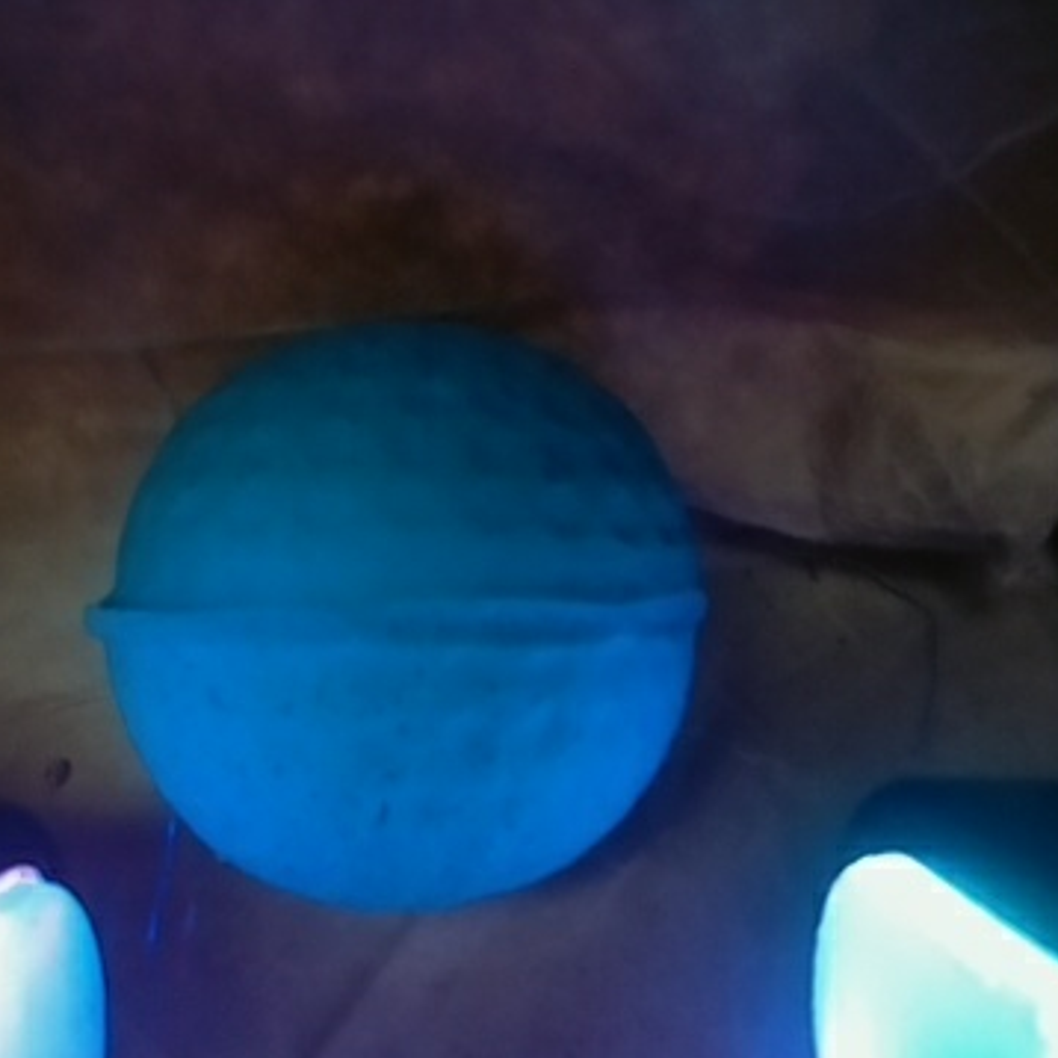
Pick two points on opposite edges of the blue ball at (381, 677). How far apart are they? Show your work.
Actual span ~ 3.8 cm
Opposite edges: (299, 892), (511, 341)
Span in pixels = sqrt((511 - 299)**2 + (892 - 341)**2) = 590 px
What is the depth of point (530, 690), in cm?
5.8
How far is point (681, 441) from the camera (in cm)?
7.9
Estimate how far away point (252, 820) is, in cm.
6.0
